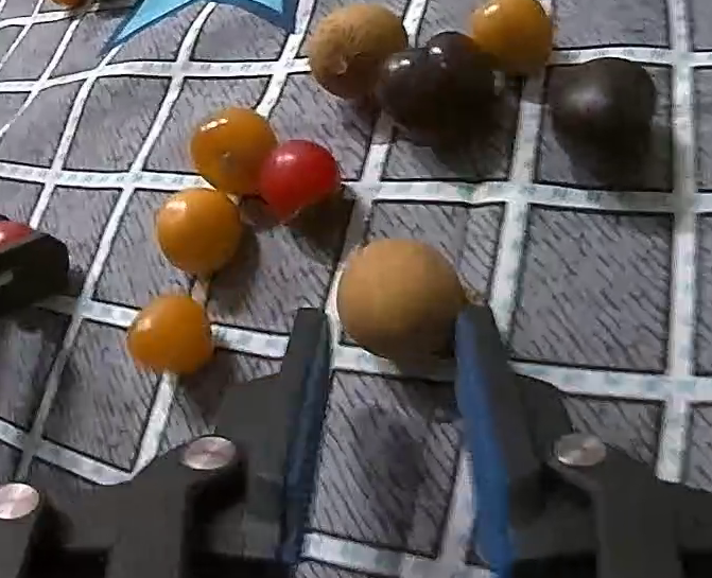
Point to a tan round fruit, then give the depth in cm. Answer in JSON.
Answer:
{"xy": [399, 294], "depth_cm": 12.5}

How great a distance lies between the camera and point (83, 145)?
20.8cm

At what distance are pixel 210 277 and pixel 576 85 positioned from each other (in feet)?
0.34

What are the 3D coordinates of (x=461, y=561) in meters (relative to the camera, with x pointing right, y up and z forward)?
(0.020, -0.055, 0.122)

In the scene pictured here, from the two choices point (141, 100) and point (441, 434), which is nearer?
point (441, 434)

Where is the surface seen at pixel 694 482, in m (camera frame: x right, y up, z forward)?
(0.065, -0.041, 0.113)

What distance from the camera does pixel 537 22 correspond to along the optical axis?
149mm

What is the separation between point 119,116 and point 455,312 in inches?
5.60

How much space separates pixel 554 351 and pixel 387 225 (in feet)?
0.17

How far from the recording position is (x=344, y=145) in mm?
172

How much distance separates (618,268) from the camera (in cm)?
13.5

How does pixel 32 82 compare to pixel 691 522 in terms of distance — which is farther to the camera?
pixel 32 82

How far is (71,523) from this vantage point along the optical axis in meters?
0.07

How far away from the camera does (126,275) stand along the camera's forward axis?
0.18 meters

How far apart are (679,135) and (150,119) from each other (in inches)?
6.32

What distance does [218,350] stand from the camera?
16.0cm

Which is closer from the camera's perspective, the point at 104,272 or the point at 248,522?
the point at 248,522

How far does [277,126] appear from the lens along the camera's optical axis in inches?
7.13
